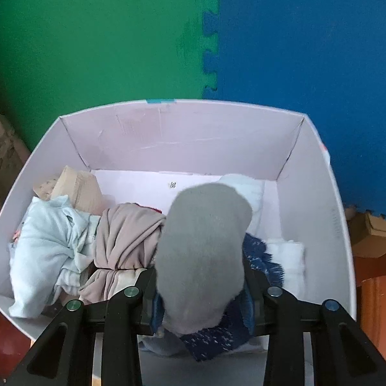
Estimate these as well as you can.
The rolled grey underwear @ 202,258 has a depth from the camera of 8 cm.
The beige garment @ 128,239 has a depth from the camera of 12 cm.
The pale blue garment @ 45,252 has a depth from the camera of 11 cm.
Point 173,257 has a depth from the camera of 9 cm.
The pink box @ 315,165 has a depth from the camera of 15 cm.
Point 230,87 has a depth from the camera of 32 cm.
